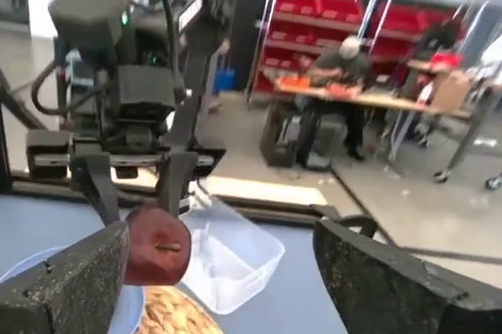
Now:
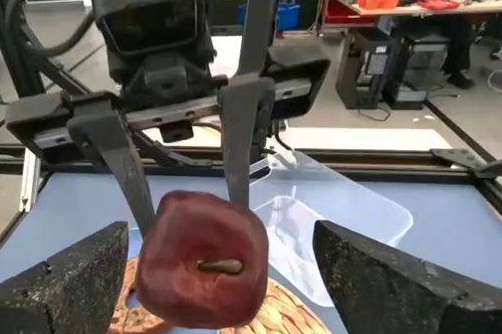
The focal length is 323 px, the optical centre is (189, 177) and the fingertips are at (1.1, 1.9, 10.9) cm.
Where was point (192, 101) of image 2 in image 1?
[145, 156]
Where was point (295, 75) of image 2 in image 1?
[206, 153]
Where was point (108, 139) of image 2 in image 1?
[99, 168]
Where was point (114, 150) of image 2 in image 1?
[101, 176]
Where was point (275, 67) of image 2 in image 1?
[196, 146]
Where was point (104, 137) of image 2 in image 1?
[96, 167]
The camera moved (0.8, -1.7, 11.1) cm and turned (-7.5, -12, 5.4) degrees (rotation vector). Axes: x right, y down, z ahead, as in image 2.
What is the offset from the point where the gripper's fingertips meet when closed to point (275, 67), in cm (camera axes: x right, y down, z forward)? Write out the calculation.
Same point in image 1: (196, 146)
Lens distortion: too large to triangulate
Depth by eye: about 17.2 cm
Right of the camera = (x - centre x) * depth / focal length = (275 - 189) * 17.2 / 323 = 4.6 cm
Down from the camera = (y - centre y) * depth / focal length = (67 - 177) * 17.2 / 323 = -5.9 cm
From the fingertips = (right, down, depth) - fingertips = (4.6, -5.9, 17.2) - (1.1, 1.9, 10.9) = (3.5, -7.8, 6.3) cm
Between the fingers? no
